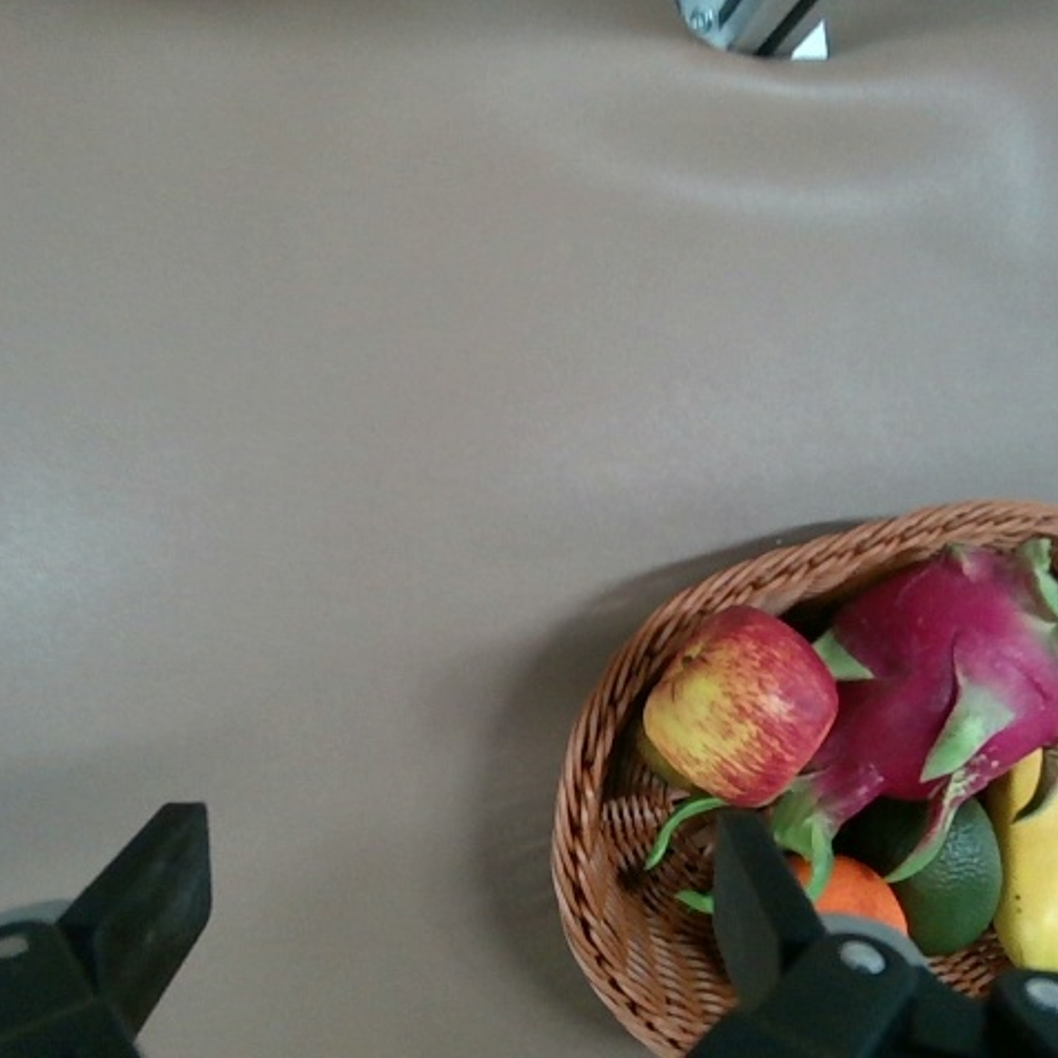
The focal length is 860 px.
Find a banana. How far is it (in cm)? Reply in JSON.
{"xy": [1039, 846], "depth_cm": 39.7}
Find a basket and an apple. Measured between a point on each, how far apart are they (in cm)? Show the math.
Basket: at (646, 952), depth ≈ 39.3 cm
Apple: at (739, 713), depth ≈ 31.0 cm
Offset in the image plane ≈ 12.9 cm
Depth offset = 39.3 - 31.0 = 8.3 cm
Total distance = √(offset in the image plane² + depth offset²) = √(12.9² + 8.3²) = 15.3 cm
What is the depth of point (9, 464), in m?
0.38
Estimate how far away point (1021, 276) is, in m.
0.48
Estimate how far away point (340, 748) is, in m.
0.41
